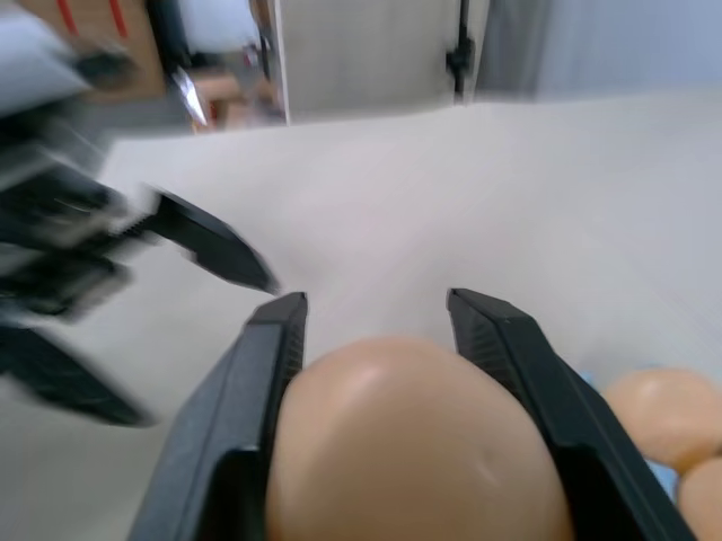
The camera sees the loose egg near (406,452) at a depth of 5.6cm.
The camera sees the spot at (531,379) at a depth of 6.6cm.
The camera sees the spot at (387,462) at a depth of 5.6cm.
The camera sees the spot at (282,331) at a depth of 7.4cm.
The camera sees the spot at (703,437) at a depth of 17.8cm.
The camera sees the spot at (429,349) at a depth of 6.7cm.
